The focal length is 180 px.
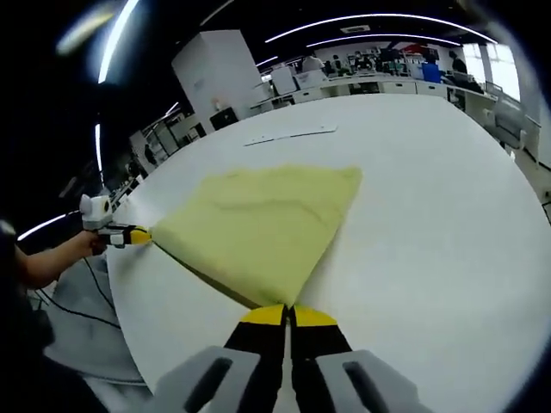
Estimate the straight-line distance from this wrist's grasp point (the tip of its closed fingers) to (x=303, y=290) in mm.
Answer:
15

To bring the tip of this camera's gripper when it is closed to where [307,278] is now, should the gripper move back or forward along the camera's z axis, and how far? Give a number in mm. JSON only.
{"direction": "forward", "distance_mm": 22}

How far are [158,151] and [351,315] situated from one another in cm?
688.7

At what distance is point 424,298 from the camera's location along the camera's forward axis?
9.8 cm

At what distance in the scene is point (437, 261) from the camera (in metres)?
0.11

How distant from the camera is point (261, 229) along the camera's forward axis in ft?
0.66

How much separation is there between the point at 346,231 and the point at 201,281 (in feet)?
0.56

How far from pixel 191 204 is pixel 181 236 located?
0.11 metres

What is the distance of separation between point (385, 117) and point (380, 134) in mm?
143

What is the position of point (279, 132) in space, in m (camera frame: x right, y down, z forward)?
(-0.018, -0.278, 0.524)

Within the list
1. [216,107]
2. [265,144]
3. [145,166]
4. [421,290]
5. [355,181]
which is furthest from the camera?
[145,166]

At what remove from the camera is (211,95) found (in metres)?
2.26

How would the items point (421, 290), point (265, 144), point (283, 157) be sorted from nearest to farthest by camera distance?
1. point (421, 290)
2. point (283, 157)
3. point (265, 144)

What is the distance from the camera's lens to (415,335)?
8.2 centimetres

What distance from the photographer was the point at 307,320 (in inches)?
3.61

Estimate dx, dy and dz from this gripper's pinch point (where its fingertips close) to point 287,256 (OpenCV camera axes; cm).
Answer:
(-0.9, -2.2, 3.6)

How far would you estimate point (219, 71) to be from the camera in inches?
75.63

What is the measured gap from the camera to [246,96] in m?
2.44

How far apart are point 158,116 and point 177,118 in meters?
0.72

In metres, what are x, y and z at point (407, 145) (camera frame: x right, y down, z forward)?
(0.215, -0.131, 0.247)

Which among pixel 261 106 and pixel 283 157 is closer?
pixel 283 157

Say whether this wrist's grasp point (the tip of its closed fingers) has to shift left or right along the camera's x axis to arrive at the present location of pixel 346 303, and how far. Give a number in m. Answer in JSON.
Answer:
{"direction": "right", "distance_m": 0.035}

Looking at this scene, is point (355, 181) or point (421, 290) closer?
point (421, 290)

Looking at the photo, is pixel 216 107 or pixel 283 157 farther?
pixel 216 107

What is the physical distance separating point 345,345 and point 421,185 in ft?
0.68

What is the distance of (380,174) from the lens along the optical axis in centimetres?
21.8

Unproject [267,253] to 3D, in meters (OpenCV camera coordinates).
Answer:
(-0.017, 0.032, 0.173)
